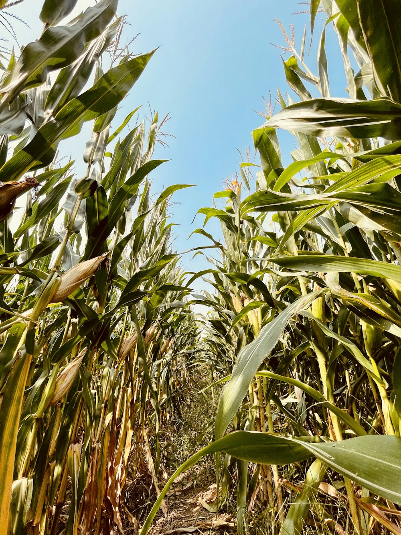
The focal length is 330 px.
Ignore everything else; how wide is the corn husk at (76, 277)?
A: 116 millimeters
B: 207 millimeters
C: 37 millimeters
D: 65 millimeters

D

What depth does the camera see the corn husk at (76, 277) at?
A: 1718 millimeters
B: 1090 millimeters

B

